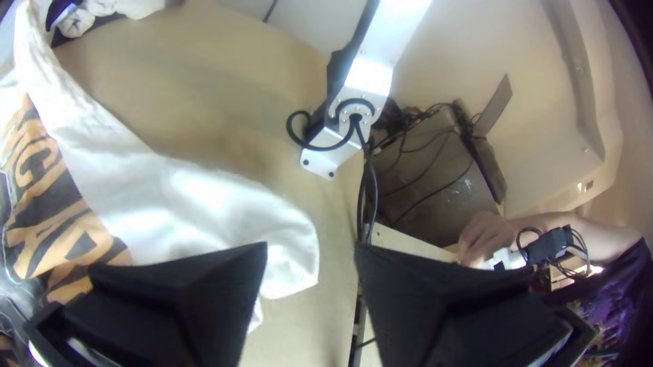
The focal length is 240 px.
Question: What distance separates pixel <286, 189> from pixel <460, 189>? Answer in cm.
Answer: 62.4

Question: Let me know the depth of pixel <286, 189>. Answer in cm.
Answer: 27.8

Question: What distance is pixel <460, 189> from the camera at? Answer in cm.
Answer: 64.0

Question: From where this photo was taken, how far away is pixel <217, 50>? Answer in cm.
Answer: 30.7

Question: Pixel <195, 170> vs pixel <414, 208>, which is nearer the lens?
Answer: pixel <195, 170>

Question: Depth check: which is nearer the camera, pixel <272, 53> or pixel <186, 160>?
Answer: pixel <186, 160>

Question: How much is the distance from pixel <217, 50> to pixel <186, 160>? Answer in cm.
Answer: 20.6

